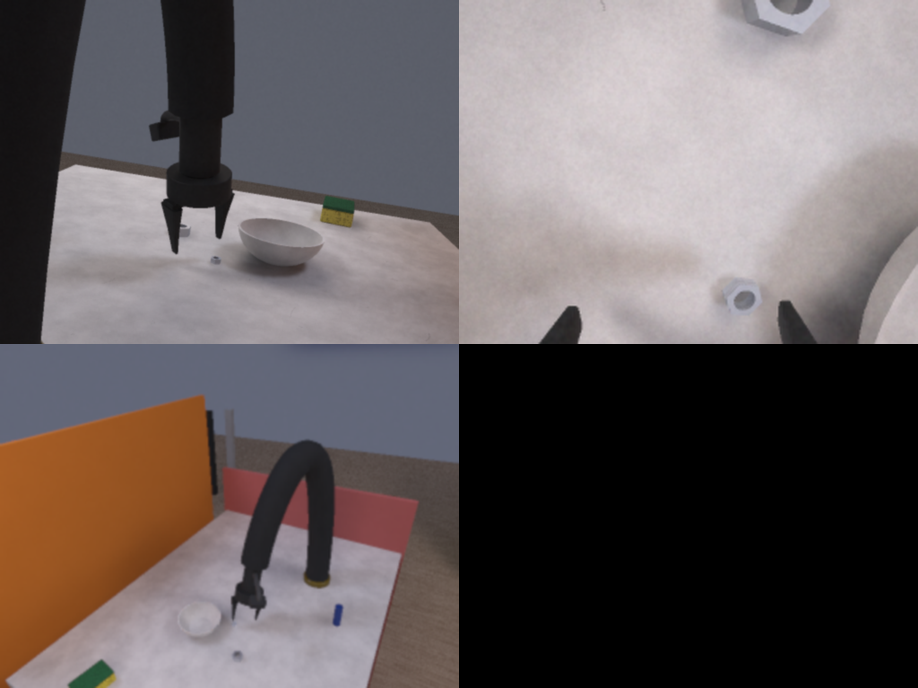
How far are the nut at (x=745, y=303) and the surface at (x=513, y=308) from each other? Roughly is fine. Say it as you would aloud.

nine centimetres

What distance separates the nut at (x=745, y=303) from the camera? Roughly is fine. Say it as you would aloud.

seventeen centimetres

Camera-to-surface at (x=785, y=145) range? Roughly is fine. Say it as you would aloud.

sixteen centimetres

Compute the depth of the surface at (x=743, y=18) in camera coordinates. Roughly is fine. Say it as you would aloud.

fourteen centimetres

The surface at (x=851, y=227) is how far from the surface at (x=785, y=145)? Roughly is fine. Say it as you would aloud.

five centimetres

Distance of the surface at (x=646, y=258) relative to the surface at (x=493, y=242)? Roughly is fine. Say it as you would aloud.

six centimetres

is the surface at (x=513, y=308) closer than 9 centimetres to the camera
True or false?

false

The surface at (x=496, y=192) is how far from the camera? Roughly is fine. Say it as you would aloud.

fourteen centimetres

